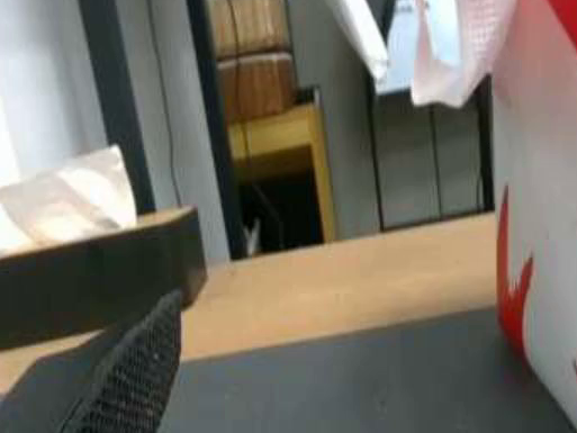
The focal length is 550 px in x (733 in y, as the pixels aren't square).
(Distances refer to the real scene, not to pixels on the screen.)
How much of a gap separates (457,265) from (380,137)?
215.1 cm

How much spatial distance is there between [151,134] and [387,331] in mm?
625

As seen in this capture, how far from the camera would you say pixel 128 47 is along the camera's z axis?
935 mm

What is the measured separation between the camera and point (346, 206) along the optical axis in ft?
9.105

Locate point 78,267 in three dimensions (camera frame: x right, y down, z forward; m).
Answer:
(-0.224, 0.043, 0.624)

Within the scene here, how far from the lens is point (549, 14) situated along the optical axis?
226 mm

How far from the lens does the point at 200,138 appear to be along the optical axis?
1217mm

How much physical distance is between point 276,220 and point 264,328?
75.59 inches

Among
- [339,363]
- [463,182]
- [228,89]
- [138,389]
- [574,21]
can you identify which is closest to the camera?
[138,389]

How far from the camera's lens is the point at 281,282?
64.7 centimetres

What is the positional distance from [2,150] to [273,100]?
5.055 feet

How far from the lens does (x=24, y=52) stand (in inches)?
32.21

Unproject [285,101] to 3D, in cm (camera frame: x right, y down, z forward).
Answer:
(-0.5, -34.7, 230.9)

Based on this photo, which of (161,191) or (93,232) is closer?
(93,232)

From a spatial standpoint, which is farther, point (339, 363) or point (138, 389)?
point (339, 363)

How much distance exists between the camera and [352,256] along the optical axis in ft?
2.212

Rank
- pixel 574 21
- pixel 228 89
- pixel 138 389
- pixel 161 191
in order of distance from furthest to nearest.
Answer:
1. pixel 228 89
2. pixel 161 191
3. pixel 574 21
4. pixel 138 389

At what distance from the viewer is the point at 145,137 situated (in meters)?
0.955

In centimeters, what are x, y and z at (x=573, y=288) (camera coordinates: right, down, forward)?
(13.1, 2.4, 23.7)

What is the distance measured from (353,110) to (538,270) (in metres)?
2.413

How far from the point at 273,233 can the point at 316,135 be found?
0.378 meters

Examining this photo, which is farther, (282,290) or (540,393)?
(282,290)

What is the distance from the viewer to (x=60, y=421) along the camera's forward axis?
0.084m
